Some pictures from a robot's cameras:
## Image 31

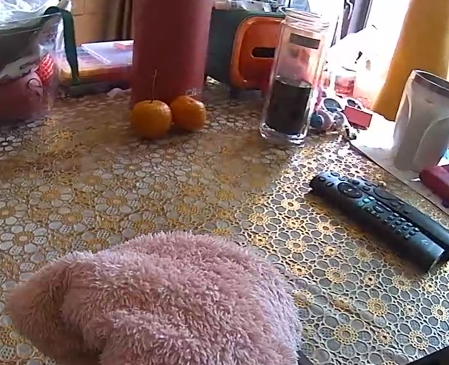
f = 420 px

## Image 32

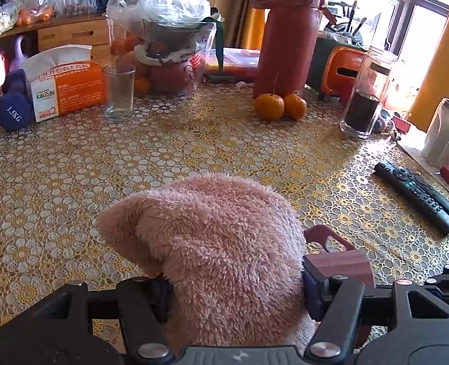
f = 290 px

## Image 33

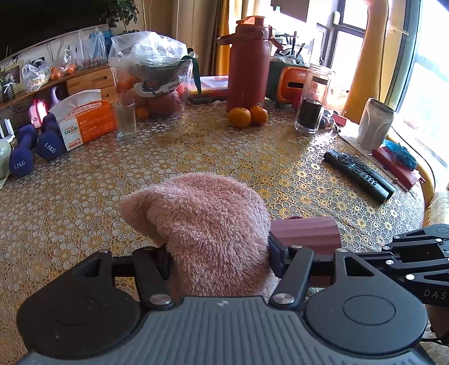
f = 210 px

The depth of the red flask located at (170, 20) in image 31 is 51.3 cm.
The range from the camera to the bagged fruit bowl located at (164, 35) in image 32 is 44.8 cm.
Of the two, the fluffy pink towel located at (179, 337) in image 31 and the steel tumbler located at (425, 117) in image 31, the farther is the steel tumbler.
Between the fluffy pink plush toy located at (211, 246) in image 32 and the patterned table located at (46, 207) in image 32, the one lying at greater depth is the patterned table.
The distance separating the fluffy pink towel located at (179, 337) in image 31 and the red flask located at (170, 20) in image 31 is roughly 48.6 cm.
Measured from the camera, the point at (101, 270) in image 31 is 11.5 cm away.
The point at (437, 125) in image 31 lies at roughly 51.9 cm from the camera.
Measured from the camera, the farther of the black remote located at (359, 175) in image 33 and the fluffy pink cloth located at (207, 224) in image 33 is the black remote.
